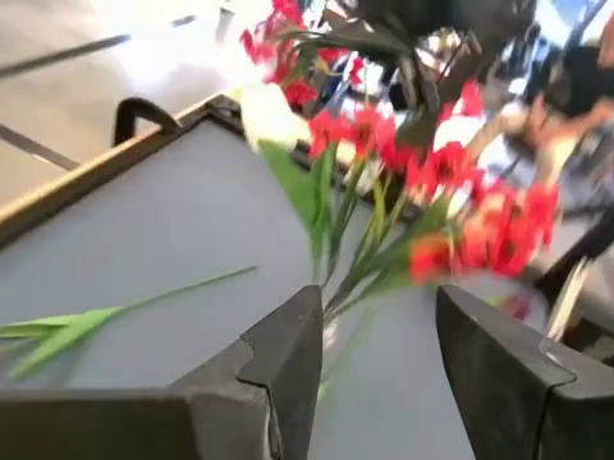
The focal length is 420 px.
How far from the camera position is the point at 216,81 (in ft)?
9.057

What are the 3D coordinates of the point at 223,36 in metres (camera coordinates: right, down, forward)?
(-0.648, -1.518, 3.312)

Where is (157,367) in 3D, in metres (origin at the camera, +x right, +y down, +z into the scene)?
(-0.150, 0.140, 0.431)

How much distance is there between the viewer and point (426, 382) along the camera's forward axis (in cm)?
53.5

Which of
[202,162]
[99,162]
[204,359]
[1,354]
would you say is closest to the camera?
[1,354]

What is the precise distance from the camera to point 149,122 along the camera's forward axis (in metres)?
0.700

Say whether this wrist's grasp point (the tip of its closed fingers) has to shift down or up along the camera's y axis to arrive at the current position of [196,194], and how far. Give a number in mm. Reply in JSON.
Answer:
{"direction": "up", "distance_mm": 73}

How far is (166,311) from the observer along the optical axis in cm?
48.1

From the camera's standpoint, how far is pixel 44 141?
1830 millimetres

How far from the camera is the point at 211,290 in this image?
20.62 inches

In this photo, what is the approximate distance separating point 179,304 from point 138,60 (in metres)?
2.538

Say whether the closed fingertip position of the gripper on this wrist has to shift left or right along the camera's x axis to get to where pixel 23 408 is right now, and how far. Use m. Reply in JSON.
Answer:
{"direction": "left", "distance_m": 0.044}

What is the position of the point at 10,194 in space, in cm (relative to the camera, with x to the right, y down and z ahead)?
(-106.2, -12.6, 157.7)

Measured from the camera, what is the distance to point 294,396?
0.074 m

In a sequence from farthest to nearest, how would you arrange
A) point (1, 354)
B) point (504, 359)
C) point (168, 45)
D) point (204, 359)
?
point (168, 45) > point (204, 359) > point (1, 354) > point (504, 359)

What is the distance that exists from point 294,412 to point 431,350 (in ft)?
1.818

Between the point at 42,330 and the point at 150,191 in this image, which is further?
the point at 150,191

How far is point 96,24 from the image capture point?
274.5 centimetres

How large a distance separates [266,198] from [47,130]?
163.4 centimetres

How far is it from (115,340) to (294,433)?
0.415 metres

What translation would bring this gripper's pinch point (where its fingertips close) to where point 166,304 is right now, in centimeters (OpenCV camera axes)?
(-17.9, 6.6, 38.0)

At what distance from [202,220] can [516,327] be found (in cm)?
56.4

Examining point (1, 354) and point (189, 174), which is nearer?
point (1, 354)

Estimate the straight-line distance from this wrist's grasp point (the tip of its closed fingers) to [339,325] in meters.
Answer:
0.460

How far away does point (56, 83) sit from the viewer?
2155 millimetres

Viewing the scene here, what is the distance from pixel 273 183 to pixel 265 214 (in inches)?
3.41

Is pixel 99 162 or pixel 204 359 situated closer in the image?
pixel 204 359
